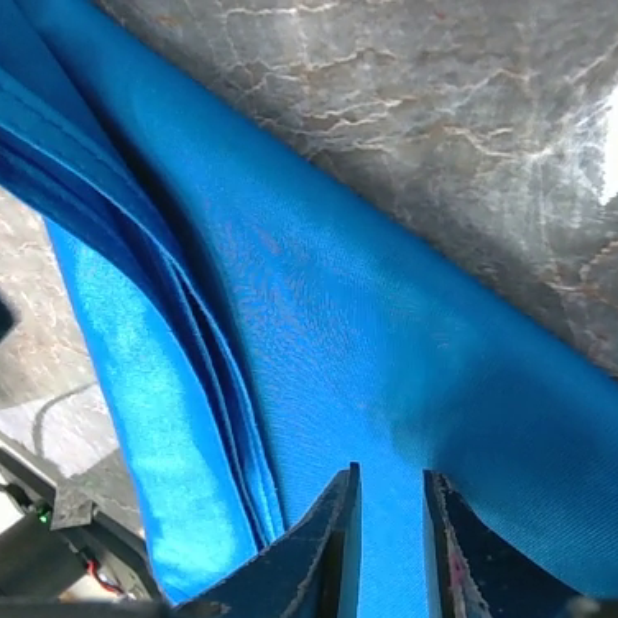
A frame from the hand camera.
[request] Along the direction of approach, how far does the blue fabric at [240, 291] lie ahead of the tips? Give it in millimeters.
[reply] 36 mm
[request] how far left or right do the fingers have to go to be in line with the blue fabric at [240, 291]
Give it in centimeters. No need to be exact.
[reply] left by 4 cm
